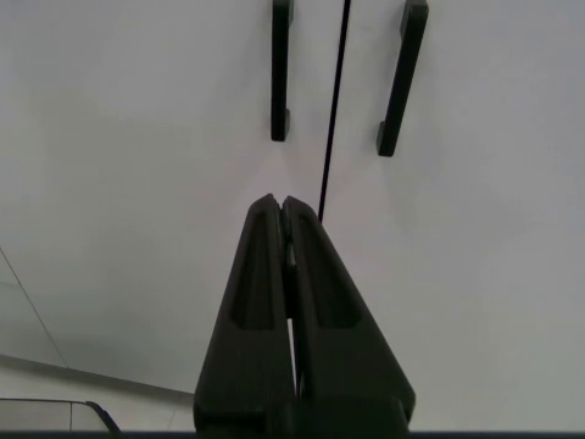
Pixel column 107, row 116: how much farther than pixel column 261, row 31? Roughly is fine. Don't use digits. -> five centimetres
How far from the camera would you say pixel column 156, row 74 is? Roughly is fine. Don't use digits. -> thirty centimetres
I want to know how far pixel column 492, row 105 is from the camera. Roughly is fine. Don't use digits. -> twenty-nine centimetres
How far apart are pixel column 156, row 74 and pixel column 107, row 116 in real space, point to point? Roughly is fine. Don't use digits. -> six centimetres
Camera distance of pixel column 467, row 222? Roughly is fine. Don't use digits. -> thirty-five centimetres
